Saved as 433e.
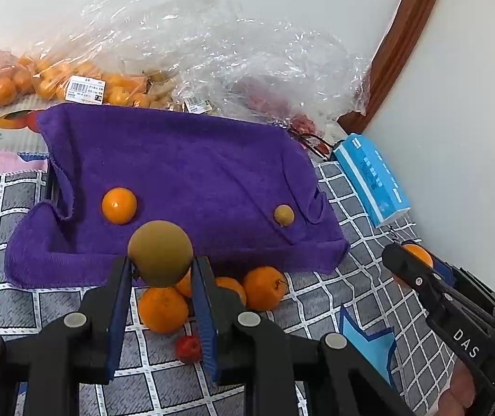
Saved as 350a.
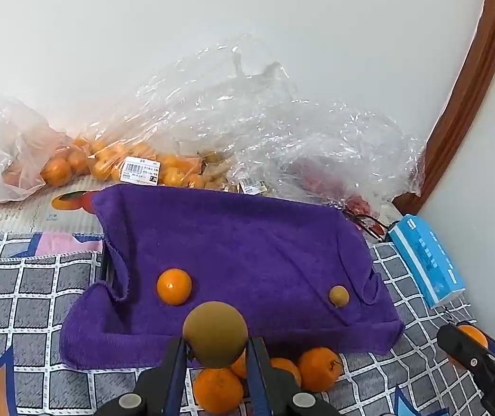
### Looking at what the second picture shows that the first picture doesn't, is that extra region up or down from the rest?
up

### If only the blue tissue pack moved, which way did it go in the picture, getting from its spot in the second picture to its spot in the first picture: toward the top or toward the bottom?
toward the top

